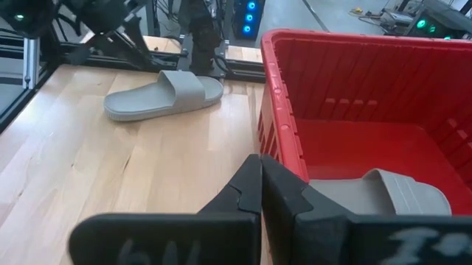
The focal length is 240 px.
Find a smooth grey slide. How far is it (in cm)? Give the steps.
Position in the image: (182, 92)
Edge pixels: (104, 103), (220, 83)
Apparent size = √((220 - 104)² + (103 - 83)²) = 118 px
Actual size ≈ 26.0 cm
Distance = focal length · actual size / apparent size = 240 · 26.0 / 118 = 52.9 cm
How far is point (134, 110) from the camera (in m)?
0.482
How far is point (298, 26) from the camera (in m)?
3.091
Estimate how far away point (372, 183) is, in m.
0.397
